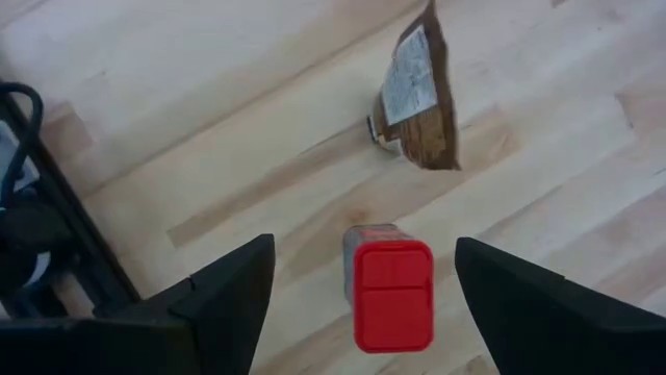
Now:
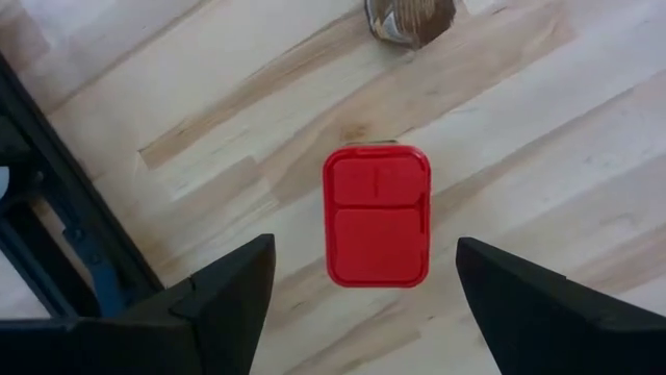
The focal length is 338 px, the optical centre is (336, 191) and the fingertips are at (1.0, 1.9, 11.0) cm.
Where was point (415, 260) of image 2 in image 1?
[424, 329]
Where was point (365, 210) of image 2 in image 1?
[386, 291]
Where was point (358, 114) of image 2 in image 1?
[361, 203]
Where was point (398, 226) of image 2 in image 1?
[410, 303]
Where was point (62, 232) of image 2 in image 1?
[92, 312]
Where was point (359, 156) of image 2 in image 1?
[381, 250]
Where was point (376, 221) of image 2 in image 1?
[395, 300]
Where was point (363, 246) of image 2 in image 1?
[386, 320]
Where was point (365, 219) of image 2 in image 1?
[387, 298]
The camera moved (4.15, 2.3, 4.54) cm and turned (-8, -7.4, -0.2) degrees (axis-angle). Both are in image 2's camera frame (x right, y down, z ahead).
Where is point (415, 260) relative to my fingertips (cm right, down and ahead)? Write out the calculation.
Match in image 1: (424, 329)
Lens distortion: small
Without the rotation = (424, 329) rotated by (8, 7.4, 0.2) degrees = (467, 281)
Disparity in x = 467 − 415 = 52 px
Pixels from centre = 467 − 336 = 131 px
Depth = (focal length × move right − pixels from centre × move ahead) / disparity = (338 × 4.15 − 131 × 4.54) / 52 = (1402.7 − 594.74) / 52 = 807.96 / 52 = 15.5 cm
Right of the camera = (x − centre x) × depth / focal length = (415 − 336) × 15.5 / 338 = 3.6 cm
Down from the camera = (y − centre y) × depth / focal length = (260 − 191) × 15.5 / 338 = 3.2 cm
From the fingertips = (right, down, depth) − fingertips = (3.6, 3.2, 15.5) − (1.0, 1.9, 11.0) = (2.6, 1.3, 4.5) cm
Between the fingers? no
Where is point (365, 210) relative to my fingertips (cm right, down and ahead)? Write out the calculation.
Match in image 1: (386, 291)
Lens distortion: small
Without the rotation = (386, 291) rotated by (8, 7.4, 0.2) degrees = (429, 244)
Disparity in x = 429 − 365 = 64 px
Pixels from centre = 429 − 336 = 93 px
Depth = (focal length × move right − pixels from centre × move ahead) / disparity = (338 × 4.15 − 93 × 4.54) / 64 = (1402.7 − 422.22) / 64 = 980.48 / 64 = 15.3 cm
Right of the camera = (x − centre x) × depth / focal length = (365 − 336) × 15.3 / 338 = 1.3 cm
Down from the camera = (y − centre y) × depth / focal length = (210 − 191) × 15.3 / 338 = 0.9 cm
From the fingertips = (right, down, depth) − fingertips = (1.3, 0.9, 15.3) − (1.0, 1.9, 11.0) = (0.3, -1.0, 4.3) cm
Between the fingers? no
